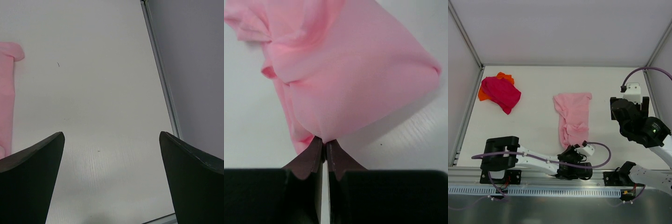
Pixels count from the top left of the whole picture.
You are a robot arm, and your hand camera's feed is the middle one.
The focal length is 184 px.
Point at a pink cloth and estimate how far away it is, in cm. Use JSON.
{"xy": [354, 89], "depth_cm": 15.0}
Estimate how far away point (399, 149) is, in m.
0.174
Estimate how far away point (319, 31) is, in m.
0.180
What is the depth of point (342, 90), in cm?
15.1
